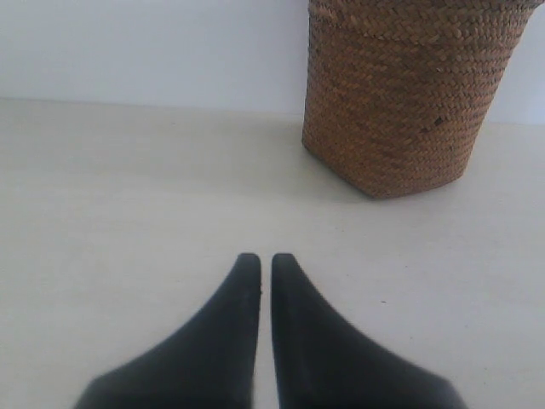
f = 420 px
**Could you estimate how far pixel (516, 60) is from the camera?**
Pixel (516, 60) sits about 670 millimeters away.

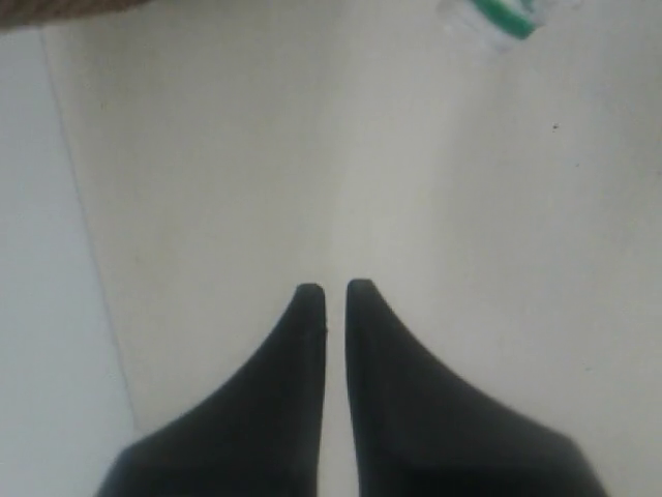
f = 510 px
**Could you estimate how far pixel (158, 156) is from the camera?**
Pixel (158, 156) sits about 345 millimeters away.

